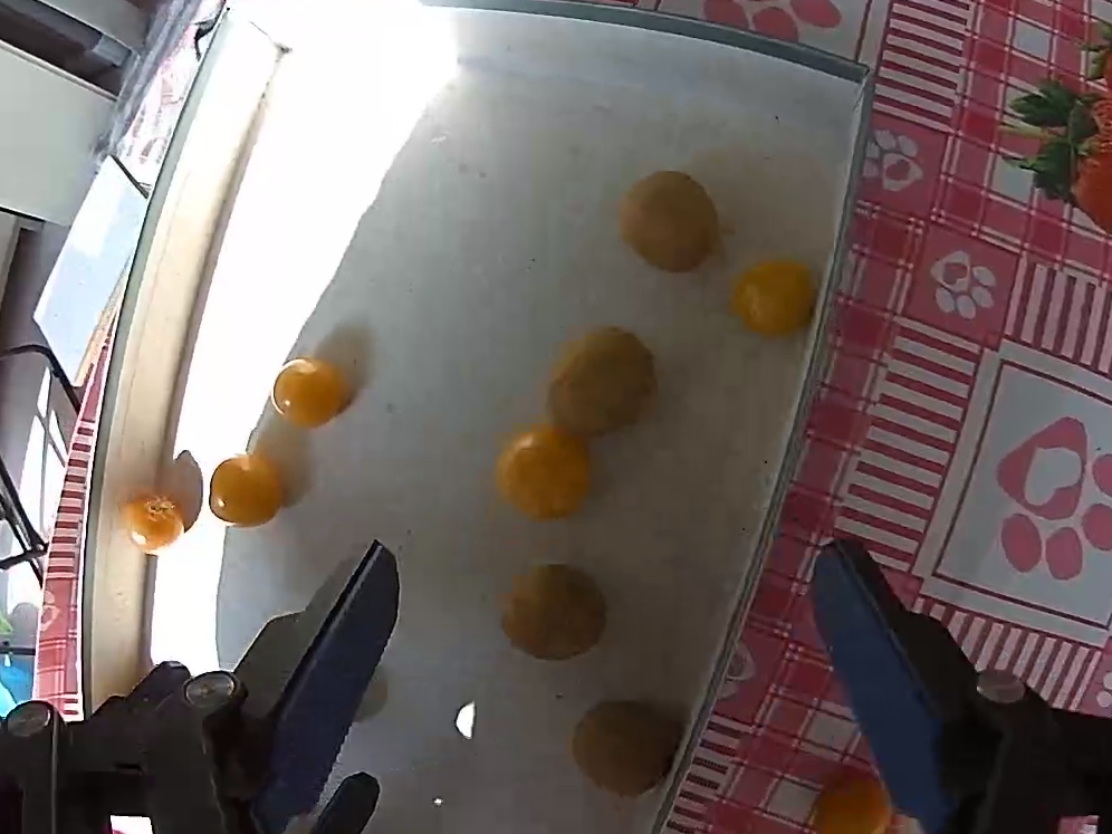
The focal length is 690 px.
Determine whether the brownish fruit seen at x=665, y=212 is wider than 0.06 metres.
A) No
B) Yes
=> A
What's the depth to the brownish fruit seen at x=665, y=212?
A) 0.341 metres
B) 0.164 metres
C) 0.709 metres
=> B
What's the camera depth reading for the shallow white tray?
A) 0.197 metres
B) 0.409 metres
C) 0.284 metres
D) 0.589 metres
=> A
